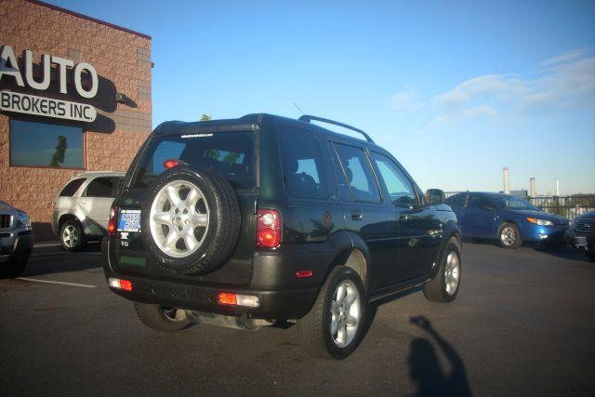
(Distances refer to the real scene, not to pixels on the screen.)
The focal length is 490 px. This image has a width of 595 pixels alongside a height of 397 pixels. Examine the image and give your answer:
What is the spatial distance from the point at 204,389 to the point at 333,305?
1195mm

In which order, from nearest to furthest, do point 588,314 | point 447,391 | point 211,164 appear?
point 447,391 → point 211,164 → point 588,314

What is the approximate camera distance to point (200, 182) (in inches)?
137

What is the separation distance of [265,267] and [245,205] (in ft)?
1.57

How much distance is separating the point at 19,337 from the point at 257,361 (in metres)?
2.33

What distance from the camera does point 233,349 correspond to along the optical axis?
14.2 ft

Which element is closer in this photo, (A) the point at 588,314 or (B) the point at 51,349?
(B) the point at 51,349

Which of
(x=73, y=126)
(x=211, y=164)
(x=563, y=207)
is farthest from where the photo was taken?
(x=563, y=207)

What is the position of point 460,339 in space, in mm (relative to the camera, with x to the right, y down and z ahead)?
(1567, 1357, 4719)

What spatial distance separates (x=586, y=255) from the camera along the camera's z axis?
10867mm

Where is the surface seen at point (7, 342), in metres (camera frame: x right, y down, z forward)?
(-2.59, 1.29, 4.40)

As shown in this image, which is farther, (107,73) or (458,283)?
(107,73)

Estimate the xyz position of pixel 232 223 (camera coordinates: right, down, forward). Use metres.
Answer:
(-0.45, 0.18, 3.46)

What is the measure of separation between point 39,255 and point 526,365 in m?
10.4

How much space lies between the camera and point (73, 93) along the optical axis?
15617 mm

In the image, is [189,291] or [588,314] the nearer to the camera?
[189,291]

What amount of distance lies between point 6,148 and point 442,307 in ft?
43.9

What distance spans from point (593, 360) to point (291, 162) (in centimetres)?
305

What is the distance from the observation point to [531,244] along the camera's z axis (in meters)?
15.3

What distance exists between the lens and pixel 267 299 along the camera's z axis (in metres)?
3.45

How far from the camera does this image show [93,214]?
449 inches

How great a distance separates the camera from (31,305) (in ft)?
19.3

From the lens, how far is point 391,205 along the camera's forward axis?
204 inches
